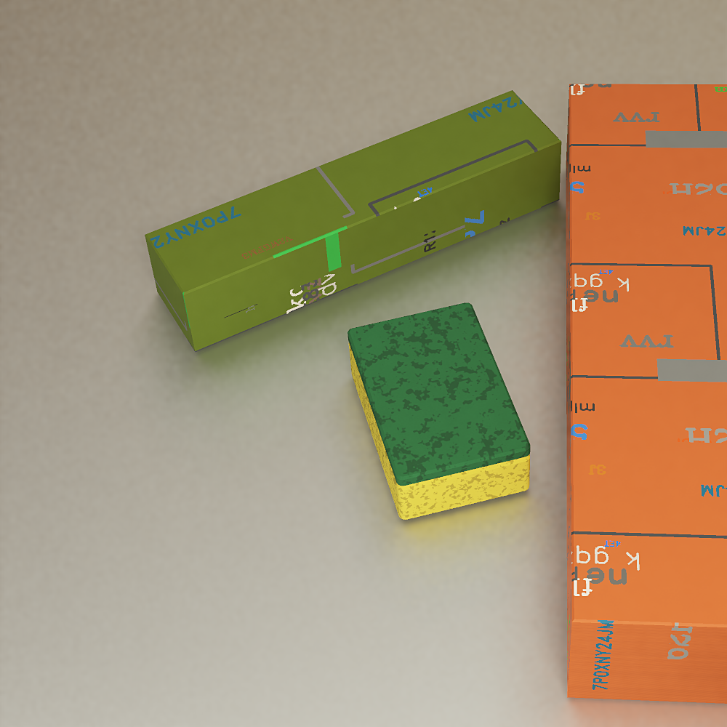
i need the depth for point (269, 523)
692 mm
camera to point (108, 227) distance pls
820 mm
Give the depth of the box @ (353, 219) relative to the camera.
755 mm
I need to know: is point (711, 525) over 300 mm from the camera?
Yep
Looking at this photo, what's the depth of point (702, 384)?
658 mm
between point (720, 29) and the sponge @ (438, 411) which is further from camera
Point (720, 29)
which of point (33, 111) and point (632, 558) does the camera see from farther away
Point (33, 111)
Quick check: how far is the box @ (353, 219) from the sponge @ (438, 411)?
115 mm
